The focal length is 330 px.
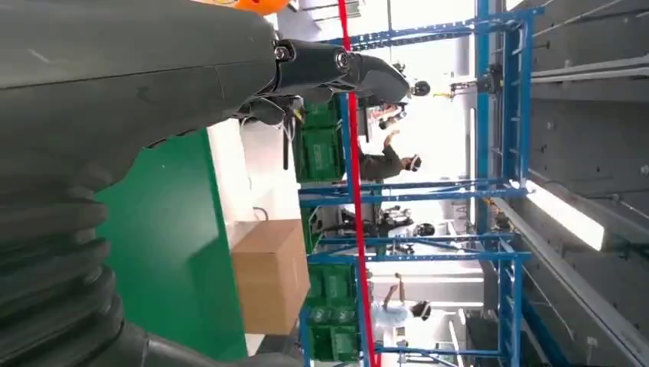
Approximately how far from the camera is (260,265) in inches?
28.66

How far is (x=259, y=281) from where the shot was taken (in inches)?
28.98

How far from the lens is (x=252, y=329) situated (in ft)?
2.52
